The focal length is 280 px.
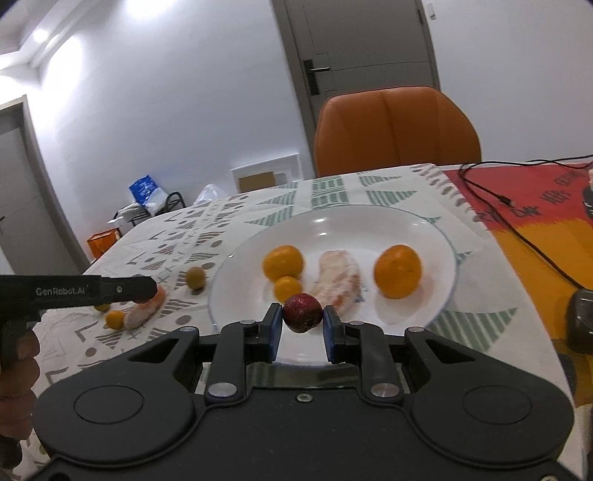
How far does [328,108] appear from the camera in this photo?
0.705m

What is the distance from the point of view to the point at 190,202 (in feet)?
6.394

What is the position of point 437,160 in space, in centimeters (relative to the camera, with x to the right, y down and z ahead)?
(38.5, -24.2, 70.9)

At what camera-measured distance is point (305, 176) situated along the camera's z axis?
1.768 metres

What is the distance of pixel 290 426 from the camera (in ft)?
0.151

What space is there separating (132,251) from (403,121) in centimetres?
76.3

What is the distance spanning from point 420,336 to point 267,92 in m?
1.753

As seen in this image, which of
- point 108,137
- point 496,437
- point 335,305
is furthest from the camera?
point 108,137

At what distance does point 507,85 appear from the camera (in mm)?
842

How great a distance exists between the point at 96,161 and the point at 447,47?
272.1cm

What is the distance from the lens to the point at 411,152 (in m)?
0.731

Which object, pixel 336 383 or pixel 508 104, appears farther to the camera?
pixel 508 104

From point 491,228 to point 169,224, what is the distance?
56.8cm

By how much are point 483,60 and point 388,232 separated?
1336 millimetres

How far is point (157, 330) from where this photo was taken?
25.4 centimetres

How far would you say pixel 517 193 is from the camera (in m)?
0.330

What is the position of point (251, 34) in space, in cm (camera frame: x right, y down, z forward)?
(-32.9, -128.8, 131.6)

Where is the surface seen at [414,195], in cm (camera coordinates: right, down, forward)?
(15.9, -7.0, 37.5)

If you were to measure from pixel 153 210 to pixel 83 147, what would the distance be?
106.7cm

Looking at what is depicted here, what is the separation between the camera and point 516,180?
0.365 metres

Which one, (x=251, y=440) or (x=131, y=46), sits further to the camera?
(x=131, y=46)

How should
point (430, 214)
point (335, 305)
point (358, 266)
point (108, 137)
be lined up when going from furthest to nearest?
1. point (108, 137)
2. point (430, 214)
3. point (358, 266)
4. point (335, 305)

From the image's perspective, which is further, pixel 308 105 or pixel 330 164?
pixel 308 105
